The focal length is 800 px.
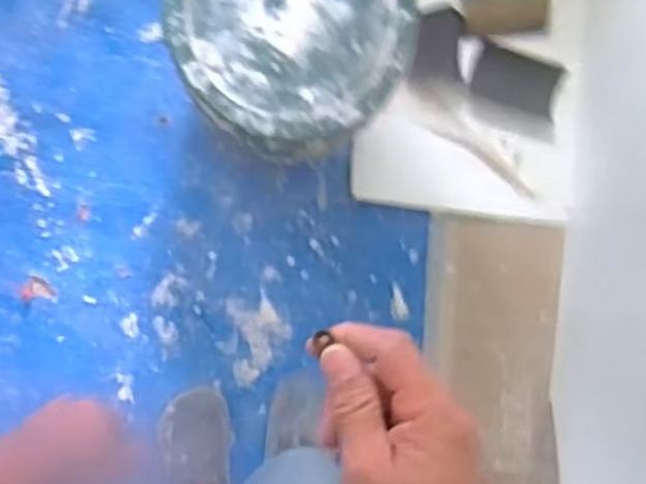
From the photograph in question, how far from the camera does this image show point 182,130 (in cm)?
125.9

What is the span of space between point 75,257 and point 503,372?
0.72m

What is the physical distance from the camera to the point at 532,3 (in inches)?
52.46

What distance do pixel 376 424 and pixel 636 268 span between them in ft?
2.63

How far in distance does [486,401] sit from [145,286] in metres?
0.58

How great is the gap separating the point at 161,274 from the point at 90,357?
0.568 feet

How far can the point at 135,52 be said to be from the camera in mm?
1263

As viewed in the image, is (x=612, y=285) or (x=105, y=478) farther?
(x=612, y=285)

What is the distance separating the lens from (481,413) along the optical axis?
4.226ft

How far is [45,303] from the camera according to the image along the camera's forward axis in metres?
1.22

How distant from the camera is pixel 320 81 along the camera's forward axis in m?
1.00

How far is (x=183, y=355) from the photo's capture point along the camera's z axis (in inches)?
48.87

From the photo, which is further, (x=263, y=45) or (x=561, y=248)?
(x=561, y=248)

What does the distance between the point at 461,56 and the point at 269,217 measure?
1.315 ft

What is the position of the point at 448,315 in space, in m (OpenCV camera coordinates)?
(0.199, 0.121, 1.290)

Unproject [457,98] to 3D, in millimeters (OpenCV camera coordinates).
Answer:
(212, -224, 1321)

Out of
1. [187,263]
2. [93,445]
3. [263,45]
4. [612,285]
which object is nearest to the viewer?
[93,445]

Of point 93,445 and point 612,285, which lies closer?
point 93,445

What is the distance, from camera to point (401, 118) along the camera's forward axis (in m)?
1.34

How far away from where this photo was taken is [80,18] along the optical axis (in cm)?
126.8

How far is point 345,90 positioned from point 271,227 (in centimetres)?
34.1

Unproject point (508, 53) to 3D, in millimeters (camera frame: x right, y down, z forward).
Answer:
(293, -296, 1338)

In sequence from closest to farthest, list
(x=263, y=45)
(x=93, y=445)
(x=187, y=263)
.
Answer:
(x=93, y=445), (x=263, y=45), (x=187, y=263)
